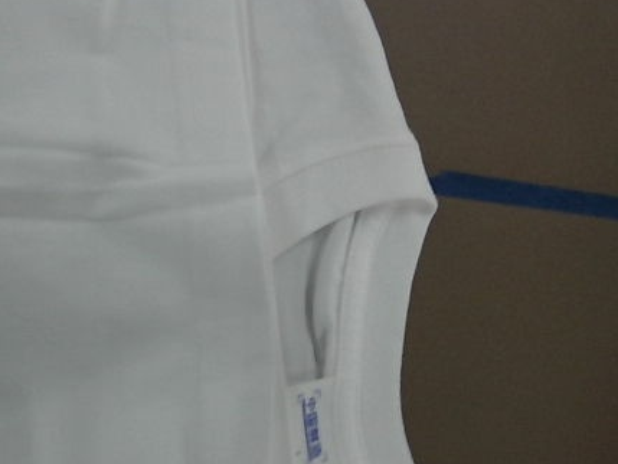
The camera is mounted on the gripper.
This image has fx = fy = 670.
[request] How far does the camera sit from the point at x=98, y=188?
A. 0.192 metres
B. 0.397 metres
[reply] A.
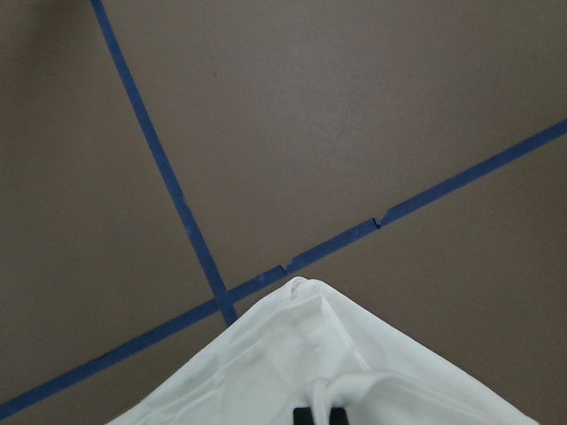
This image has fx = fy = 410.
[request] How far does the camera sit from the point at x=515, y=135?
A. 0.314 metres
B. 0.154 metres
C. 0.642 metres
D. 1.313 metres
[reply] A.
